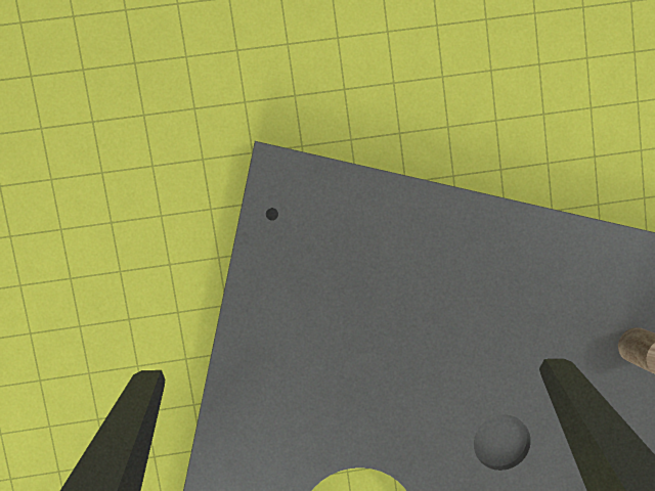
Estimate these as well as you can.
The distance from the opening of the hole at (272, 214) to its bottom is 0.4 centimeters.
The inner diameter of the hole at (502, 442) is 2.5 centimeters.
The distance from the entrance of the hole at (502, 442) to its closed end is 0.3 centimeters.
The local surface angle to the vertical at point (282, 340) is 90 degrees.
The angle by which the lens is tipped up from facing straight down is 6 degrees.
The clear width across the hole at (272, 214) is 0.5 centimeters.
